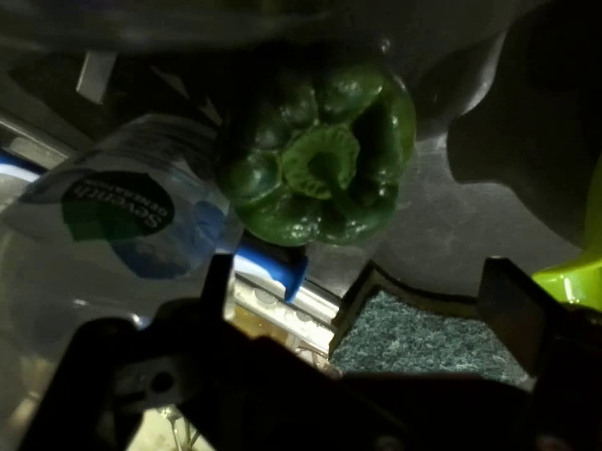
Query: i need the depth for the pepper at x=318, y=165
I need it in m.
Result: Maybe 0.17 metres.
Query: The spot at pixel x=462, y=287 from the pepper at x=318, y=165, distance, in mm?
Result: About 159 millimetres, straight-line.
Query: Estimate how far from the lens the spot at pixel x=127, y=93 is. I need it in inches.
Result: Estimated at 10 inches.
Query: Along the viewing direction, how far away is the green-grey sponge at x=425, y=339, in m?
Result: It's roughly 0.29 metres from the lens.
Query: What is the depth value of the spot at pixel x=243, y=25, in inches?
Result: 9 inches or so.
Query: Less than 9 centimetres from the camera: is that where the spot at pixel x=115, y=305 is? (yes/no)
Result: No
